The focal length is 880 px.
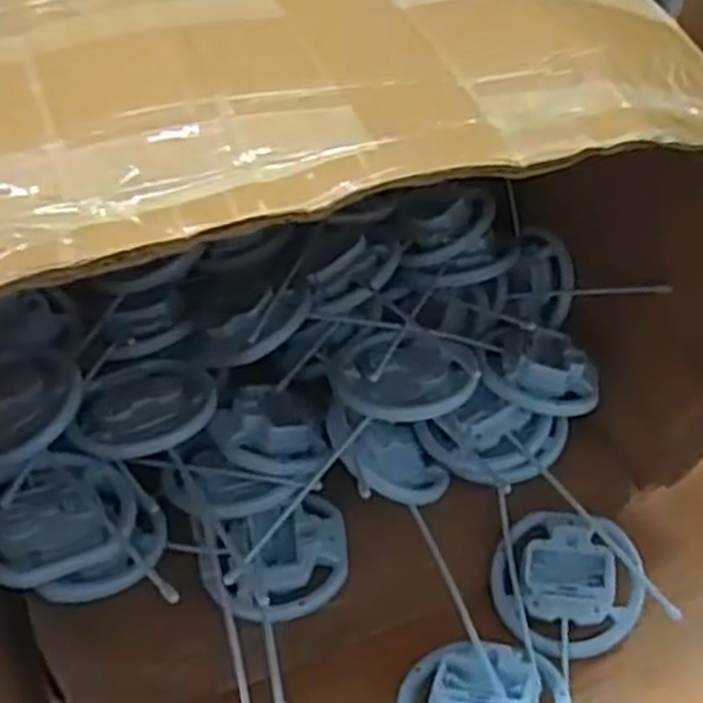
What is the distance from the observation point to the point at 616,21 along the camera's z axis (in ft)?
1.421

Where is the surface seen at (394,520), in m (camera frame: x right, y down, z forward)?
(0.032, 0.120, 0.624)

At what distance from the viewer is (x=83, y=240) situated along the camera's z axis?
31.3 centimetres

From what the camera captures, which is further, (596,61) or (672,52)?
(672,52)

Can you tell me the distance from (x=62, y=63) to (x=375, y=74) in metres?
0.127

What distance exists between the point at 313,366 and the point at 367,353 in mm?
52

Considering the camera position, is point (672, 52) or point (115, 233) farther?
point (672, 52)

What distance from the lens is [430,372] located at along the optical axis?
2.048ft

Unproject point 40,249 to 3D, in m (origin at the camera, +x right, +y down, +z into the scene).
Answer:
(-0.104, -0.035, 0.311)

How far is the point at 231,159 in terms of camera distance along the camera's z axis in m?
0.336

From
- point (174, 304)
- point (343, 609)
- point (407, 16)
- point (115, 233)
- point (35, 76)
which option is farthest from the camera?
point (174, 304)

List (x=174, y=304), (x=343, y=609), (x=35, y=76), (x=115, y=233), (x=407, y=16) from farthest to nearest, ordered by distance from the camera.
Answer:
(x=174, y=304) > (x=343, y=609) > (x=407, y=16) > (x=35, y=76) > (x=115, y=233)

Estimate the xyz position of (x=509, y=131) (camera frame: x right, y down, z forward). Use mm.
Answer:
(65, -89, 352)

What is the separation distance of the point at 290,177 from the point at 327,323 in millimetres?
363

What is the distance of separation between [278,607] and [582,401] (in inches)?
10.29

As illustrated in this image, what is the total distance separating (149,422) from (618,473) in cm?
34.7

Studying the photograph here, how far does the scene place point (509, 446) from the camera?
0.638 m

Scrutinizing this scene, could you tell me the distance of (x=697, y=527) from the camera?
63.9cm

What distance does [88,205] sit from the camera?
12.94 inches

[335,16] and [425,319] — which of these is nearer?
[335,16]

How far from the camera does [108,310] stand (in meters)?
0.721

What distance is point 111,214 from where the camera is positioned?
32.6cm
